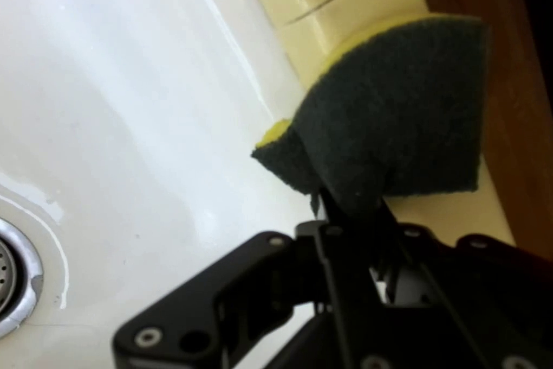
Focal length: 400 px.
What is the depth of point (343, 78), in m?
0.119
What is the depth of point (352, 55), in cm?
11.5
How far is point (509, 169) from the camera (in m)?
1.422
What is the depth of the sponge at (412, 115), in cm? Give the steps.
Real size: about 5.8 cm
Edge pixels: (297, 109), (481, 119)
Size in pixels = sqrt((481 - 297)^2 + (119 - 109)^2) = 184 px
Distance = focal length * real size / size in pixels = 400 * 5.8 / 184 = 12.6 cm
